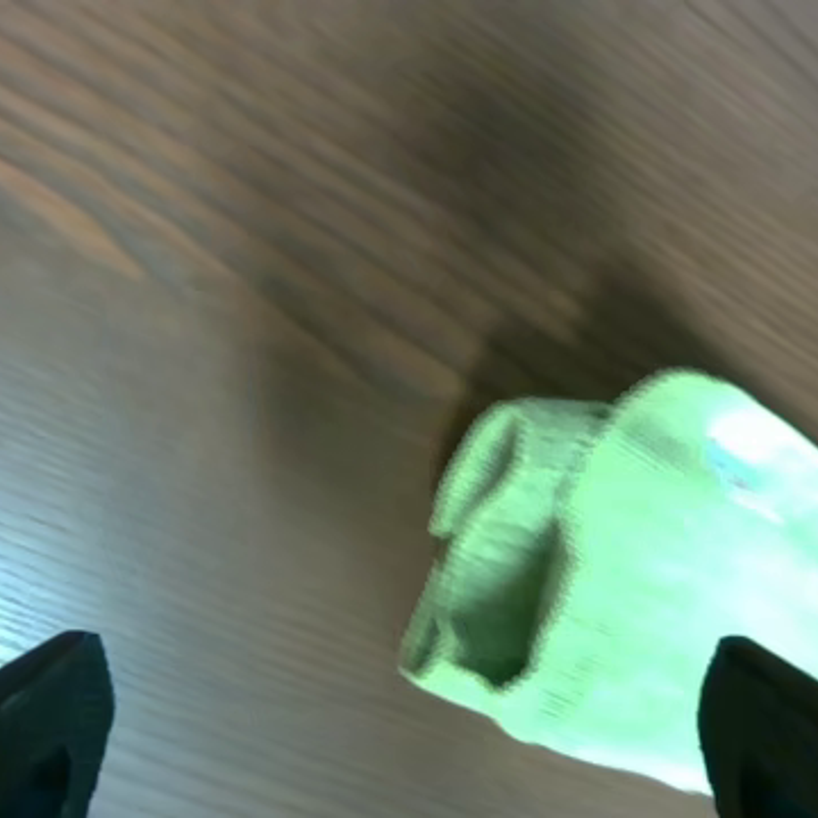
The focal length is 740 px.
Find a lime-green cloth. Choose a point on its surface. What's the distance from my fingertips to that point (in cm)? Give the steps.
Where the fingertips would meet: at (391, 671), depth ≈ 9.5 cm
Lime-green cloth: at (653, 523), depth ≈ 22.9 cm
Forward = object depth - fingertip depth = 22.9 - 9.5 = 13.4 cm
Right of the fingertips ≈ 8.0 cm
Down from the fingertips ≈ 0.2 cm
Total distance = √(forward² + right² + down²) = √(13.4² + 8.0² + 0.2²) = 15.6 cm
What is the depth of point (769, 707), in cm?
7.8
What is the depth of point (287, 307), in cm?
24.4
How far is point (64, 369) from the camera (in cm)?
22.3
